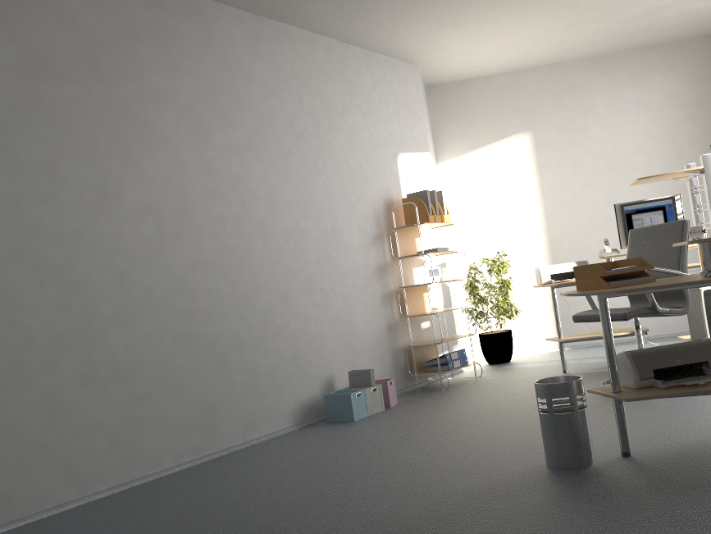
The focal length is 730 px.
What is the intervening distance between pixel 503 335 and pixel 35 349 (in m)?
4.54

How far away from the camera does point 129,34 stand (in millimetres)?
4427

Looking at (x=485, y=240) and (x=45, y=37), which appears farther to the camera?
(x=485, y=240)

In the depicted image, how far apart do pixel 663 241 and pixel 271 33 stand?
3161 mm

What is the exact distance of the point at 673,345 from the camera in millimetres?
3206

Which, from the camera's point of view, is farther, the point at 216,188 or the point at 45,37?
the point at 216,188

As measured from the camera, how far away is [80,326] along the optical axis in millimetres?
3913

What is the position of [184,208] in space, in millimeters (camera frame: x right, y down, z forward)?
(-1066, -362, 4566)

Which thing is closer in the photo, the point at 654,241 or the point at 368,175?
the point at 654,241

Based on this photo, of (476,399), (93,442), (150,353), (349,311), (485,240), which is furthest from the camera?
(485,240)

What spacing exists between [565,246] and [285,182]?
3509mm

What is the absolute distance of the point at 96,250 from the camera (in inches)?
159

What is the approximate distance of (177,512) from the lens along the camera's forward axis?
3318mm

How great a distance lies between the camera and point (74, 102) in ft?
13.3

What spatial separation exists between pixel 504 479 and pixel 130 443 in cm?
212

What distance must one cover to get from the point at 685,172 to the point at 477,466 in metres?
3.47

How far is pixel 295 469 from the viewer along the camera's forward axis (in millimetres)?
3822

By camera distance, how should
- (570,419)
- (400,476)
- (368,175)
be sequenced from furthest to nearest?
(368,175) → (400,476) → (570,419)

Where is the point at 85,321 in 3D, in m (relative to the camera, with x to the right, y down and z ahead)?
(-1.44, 0.29, 3.94)

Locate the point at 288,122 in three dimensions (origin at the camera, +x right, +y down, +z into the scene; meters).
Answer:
(-0.50, -1.08, 5.45)

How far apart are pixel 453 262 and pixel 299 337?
2.96m

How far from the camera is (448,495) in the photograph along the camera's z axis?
295 cm

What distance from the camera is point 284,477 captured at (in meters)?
3.68
